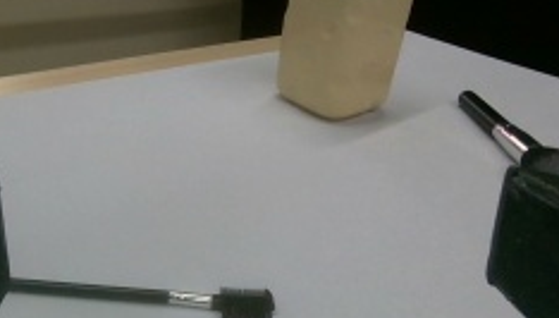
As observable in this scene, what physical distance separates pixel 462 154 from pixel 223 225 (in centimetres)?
22.3

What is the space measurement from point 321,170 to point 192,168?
0.301 feet

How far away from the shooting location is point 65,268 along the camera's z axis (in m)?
0.248

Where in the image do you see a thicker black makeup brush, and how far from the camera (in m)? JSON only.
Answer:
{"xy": [517, 139], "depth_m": 0.432}

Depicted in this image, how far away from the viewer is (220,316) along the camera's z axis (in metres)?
0.239

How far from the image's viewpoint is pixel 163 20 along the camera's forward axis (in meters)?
1.797

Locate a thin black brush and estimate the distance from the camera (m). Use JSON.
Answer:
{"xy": [144, 295], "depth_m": 0.241}

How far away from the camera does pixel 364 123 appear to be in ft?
1.514

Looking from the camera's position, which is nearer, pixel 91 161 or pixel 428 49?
pixel 91 161

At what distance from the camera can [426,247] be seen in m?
0.314

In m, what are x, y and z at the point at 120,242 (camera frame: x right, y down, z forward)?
(-0.086, 0.046, 0.272)

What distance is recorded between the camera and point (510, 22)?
1086 millimetres

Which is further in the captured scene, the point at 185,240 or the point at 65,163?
the point at 65,163

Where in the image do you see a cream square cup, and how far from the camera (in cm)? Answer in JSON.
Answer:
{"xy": [342, 41], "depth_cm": 41.5}

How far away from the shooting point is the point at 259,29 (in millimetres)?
1531

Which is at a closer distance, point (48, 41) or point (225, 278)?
point (225, 278)

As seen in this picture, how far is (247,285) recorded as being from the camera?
0.858 ft

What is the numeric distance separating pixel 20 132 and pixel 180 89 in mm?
156

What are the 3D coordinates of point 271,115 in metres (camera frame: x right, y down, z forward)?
(-0.009, -0.037, 0.449)

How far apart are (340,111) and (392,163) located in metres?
0.069
